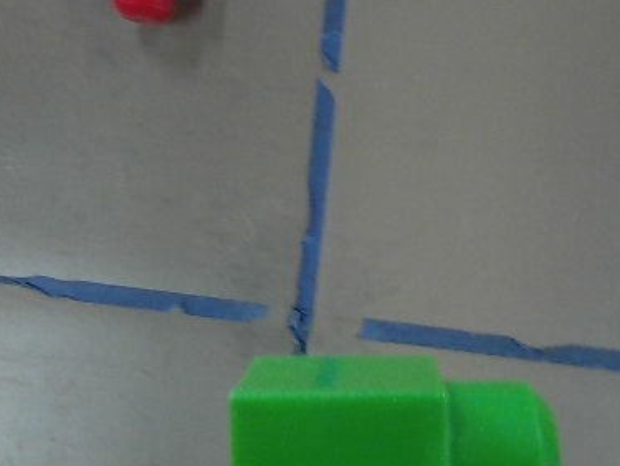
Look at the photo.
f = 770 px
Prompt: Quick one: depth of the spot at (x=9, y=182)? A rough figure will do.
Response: Depth: 379 millimeters.

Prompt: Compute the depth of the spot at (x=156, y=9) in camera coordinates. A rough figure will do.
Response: The depth is 350 millimeters.

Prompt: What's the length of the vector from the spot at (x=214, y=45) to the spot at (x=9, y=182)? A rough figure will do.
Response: Roughly 120 millimeters.

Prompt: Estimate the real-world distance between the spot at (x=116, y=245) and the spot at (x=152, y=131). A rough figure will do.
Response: Estimated: 58 millimeters.

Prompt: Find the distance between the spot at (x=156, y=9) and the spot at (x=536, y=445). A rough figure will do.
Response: About 276 millimeters apart.

